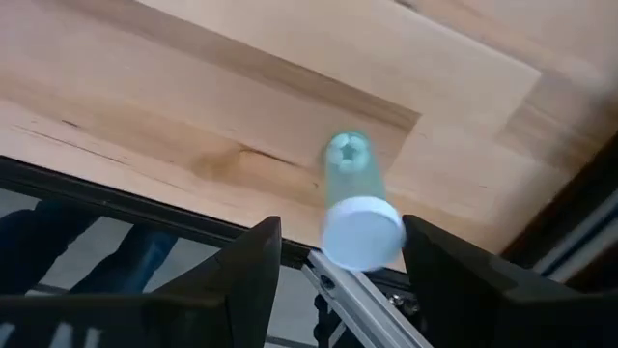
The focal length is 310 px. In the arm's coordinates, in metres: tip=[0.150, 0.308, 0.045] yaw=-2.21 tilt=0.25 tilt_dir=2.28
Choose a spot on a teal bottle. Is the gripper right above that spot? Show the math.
Teal bottle: pixel (350, 168)
Going straight down, the gripper lands at: (345, 226)
Gap right in the image ≈ 0.002 m
Gap up in the image ≈ 0.006 m
Image right, in the arm's axes = (cos(yaw), sin(yaw)) = (cos(-2.21), sin(-2.21)) = (-0.597, -0.803)
Image up, in the arm's axes = (-sin(yaw), cos(yaw)) = (0.803, -0.597)
Move = gap right × image right + gap up × image up = 0.002 × (-0.597, -0.803) + 0.006 × (0.803, -0.597) = (0.004, -0.005) m
Goal = tip + move = (0.150, 0.308) + (0.004, -0.005) = (0.154, 0.303) m
Distance to move = √(0.004² + (-0.005)²) = 0.006 m
Lined up (within 0.02 m)? 0.006 < 0.02, so yes
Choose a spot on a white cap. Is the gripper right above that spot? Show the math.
White cap: pixel (362, 232)
Going straight down, the gripper lands at: (345, 226)
Gap right in the image ≈ 0.004 m
Gap up in the image ≈ 0.008 m
Image right, in the arm's axes = (cos(yaw), sin(yaw)) = (cos(-2.21), sin(-2.21)) = (-0.597, -0.803)
Image up, in the arm's axes = (-sin(yaw), cos(yaw)) = (0.803, -0.597)
Move = gap right × image right + gap up × image up = 0.004 × (-0.597, -0.803) + 0.008 × (0.803, -0.597) = (0.004, -0.008) m
Goal = tip + move = (0.150, 0.308) + (0.004, -0.008) = (0.154, 0.300) m
Distance to move = √(0.004² + (-0.008)²) = 0.009 m
Lined up (within 0.02 m)? 0.009 < 0.02, so yes
